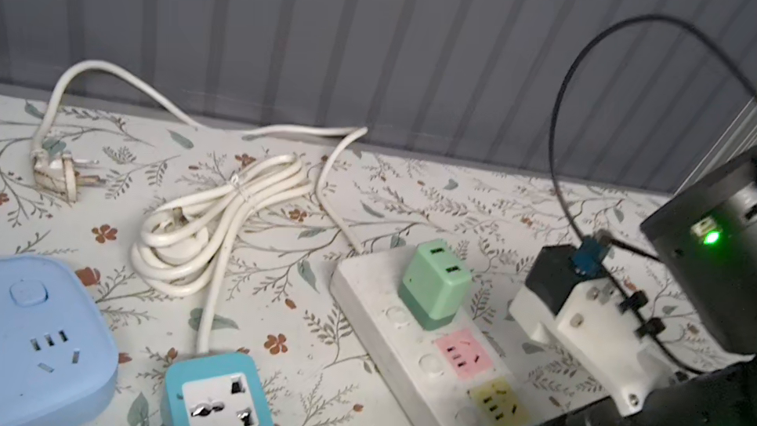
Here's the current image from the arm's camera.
**Question:** What gripper opening do I need for the green plug at (437, 278)?
**Answer:** Around 4.9 centimeters across.

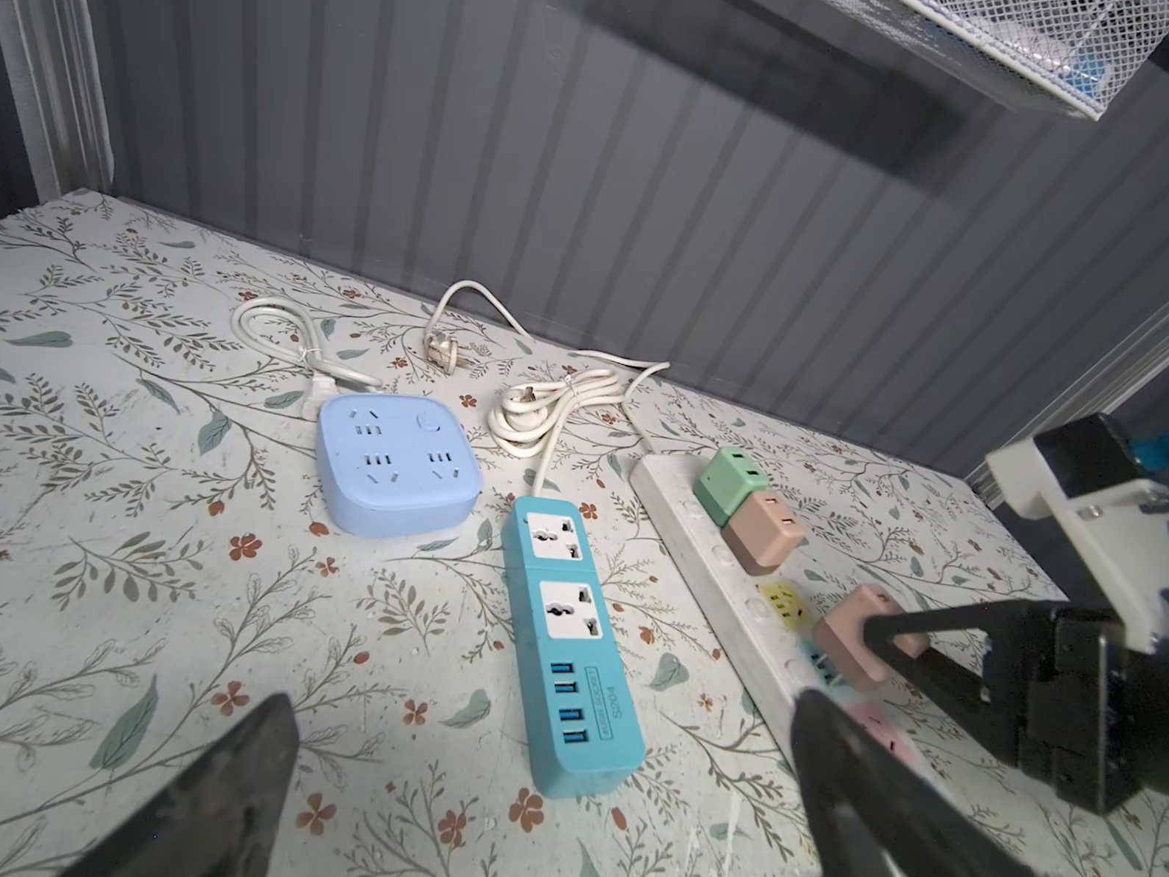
**Question:** What gripper opening do I need for the teal power strip at (578, 708)?
**Answer:** Around 5.5 centimeters across.

